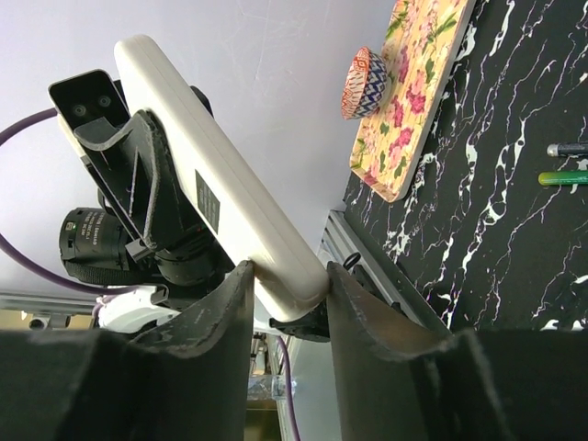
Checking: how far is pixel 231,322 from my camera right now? Roughly 9.1 centimeters from the viewpoint.
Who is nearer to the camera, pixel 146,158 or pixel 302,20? Pixel 146,158 sits closer.
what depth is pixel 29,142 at I'd say 63.6 centimeters.
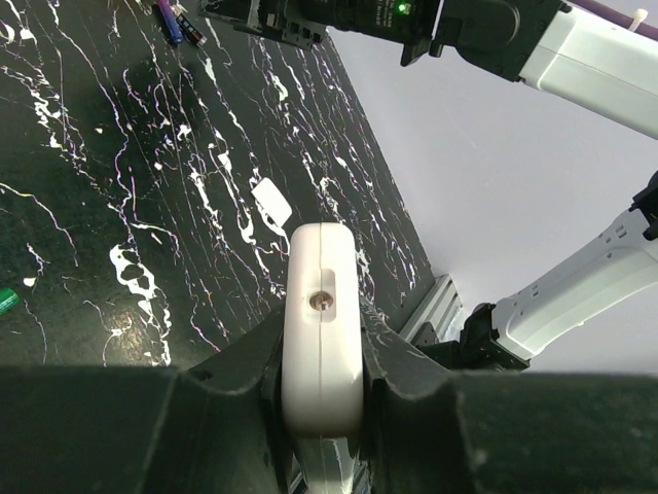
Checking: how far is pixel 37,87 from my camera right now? Roughly 26.8 centimeters from the viewpoint.
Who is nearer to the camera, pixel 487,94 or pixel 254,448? Pixel 254,448 sits closer.
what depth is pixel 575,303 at I'd say 41.6 centimeters.
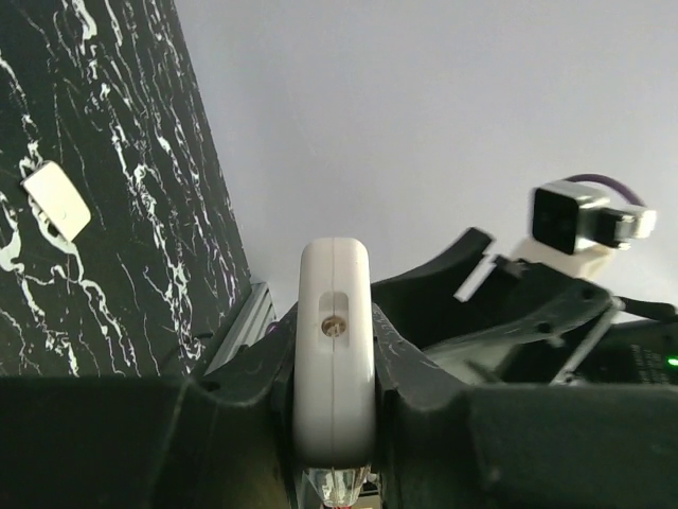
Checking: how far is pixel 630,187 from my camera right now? Roughly 72.8 centimeters from the viewpoint.
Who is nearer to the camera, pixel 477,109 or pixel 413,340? Pixel 413,340 sits closer.
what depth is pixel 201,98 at I'd say 63.3 centimeters.
